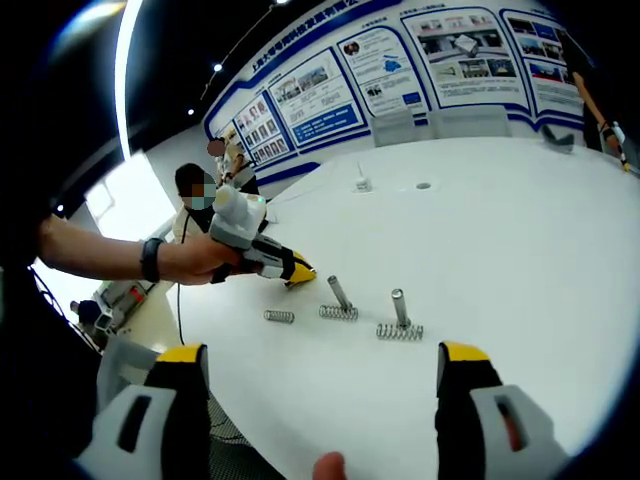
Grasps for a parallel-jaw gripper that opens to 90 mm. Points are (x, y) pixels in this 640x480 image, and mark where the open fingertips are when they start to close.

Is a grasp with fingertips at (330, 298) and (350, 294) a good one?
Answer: Yes

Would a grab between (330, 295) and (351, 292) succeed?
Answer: Yes

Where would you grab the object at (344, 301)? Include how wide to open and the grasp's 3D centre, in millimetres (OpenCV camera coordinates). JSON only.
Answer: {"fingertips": [[324, 298], [357, 290]], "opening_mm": 44, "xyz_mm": [21, 60, 262]}

